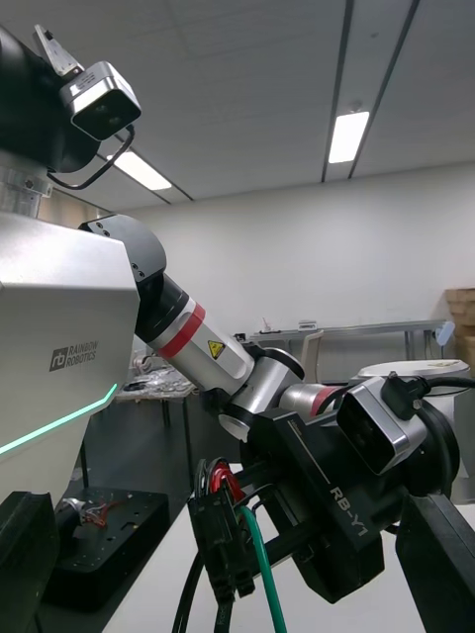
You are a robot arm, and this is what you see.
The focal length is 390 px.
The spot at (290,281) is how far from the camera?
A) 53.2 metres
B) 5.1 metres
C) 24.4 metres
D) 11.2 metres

B

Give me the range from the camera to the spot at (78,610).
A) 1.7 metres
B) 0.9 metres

A

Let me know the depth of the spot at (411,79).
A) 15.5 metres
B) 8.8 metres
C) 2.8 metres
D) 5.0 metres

C

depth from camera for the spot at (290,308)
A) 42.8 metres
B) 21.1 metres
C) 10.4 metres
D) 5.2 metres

D

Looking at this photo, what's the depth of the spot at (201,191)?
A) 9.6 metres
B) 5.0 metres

B

